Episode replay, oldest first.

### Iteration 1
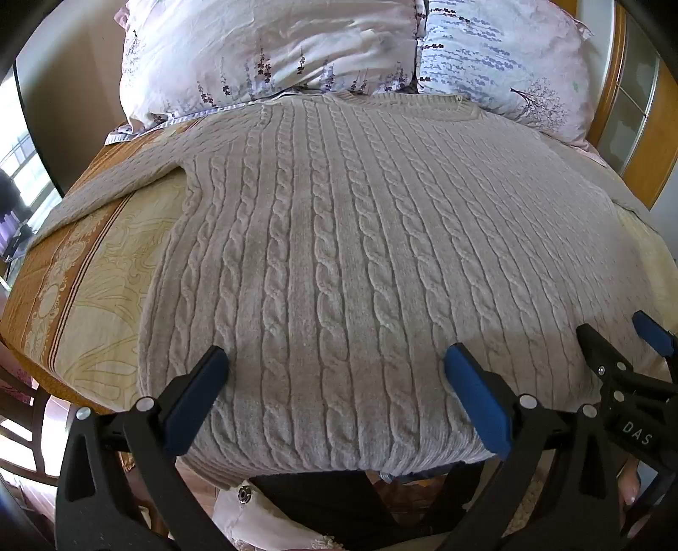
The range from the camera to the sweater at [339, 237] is 15cm.
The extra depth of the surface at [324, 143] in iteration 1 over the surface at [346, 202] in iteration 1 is 5cm.

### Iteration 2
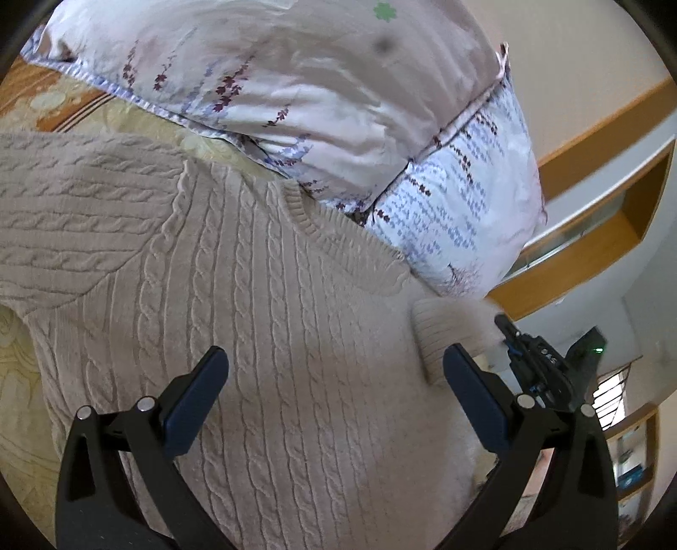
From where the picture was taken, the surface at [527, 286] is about 146cm away.
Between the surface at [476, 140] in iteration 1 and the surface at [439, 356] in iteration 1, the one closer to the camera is the surface at [439, 356] in iteration 1.
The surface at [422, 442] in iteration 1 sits 9cm from the camera.

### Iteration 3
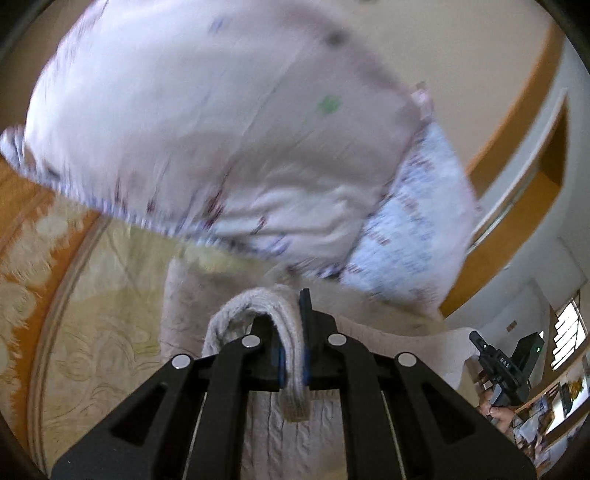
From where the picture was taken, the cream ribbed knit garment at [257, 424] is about 14cm away.
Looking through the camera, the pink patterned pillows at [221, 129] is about 17cm away.

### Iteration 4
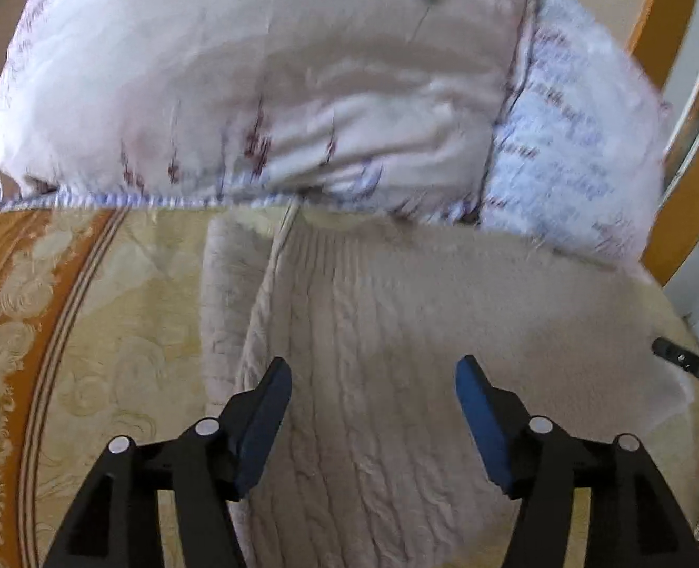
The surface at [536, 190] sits 30cm from the camera.
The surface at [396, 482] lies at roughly 13cm from the camera.
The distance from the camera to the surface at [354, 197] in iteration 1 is 18cm.
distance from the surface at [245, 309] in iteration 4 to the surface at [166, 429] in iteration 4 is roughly 8cm
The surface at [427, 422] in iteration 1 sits 9cm from the camera.
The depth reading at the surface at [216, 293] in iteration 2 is 15cm.
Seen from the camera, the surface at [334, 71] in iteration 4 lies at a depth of 20cm.
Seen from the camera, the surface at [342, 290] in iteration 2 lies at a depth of 25cm.
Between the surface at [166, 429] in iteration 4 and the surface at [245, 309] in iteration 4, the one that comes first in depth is the surface at [166, 429] in iteration 4.
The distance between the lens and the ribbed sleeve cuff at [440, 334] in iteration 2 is 30cm.
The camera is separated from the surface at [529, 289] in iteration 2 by 145cm.
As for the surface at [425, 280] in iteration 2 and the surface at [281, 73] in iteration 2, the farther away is the surface at [425, 280] in iteration 2.
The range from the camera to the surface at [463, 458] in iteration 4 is 15cm.
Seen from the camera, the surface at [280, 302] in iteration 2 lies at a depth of 19cm.
